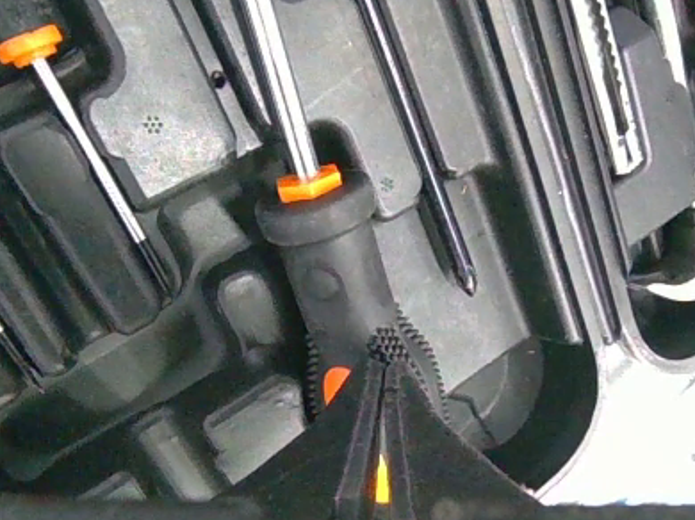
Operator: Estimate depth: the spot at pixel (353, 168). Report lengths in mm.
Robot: 146
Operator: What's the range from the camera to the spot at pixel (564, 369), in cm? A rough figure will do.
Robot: 18
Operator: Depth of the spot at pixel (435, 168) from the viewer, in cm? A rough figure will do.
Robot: 15
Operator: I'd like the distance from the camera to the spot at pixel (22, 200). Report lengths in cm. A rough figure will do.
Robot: 12
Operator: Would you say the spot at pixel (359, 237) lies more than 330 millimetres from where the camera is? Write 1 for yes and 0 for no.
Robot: 0
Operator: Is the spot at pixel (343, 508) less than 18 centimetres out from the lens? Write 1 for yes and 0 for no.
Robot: 1
